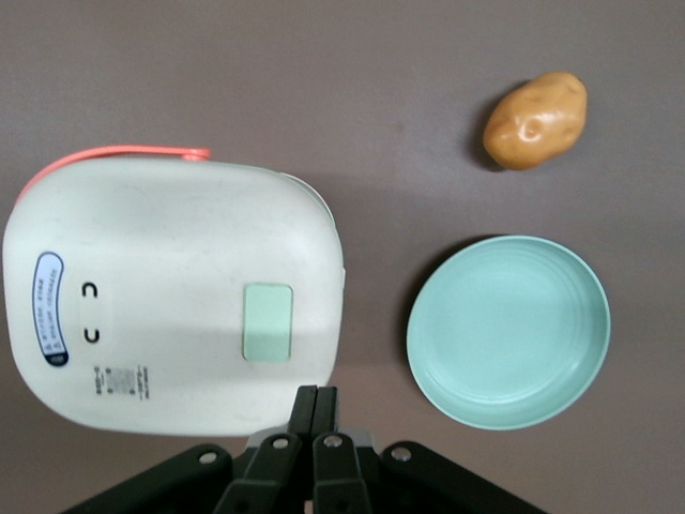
Prompt: Find out if the button near column 269, row 322 is farther than 0.5m from the camera
(yes/no)
Response: no

Prompt: What's the depth of the cooker near column 172, row 295 in this frame? In meters, please.
Response: 0.213m

Prompt: How far is the spot at pixel column 657, row 378 from the button near column 269, row 322? In meters, please.
Response: 0.440m

Prompt: Which is more close to camera, the spot at pixel column 45, row 399 or the spot at pixel column 71, row 134?
Response: the spot at pixel column 45, row 399

Prompt: What distance separates the spot at pixel column 249, row 85 from the camera? In meters, please.
Response: 0.371m

Prompt: Which is the far one, the spot at pixel column 459, row 387 or the spot at pixel column 120, row 322?
Response: the spot at pixel column 459, row 387

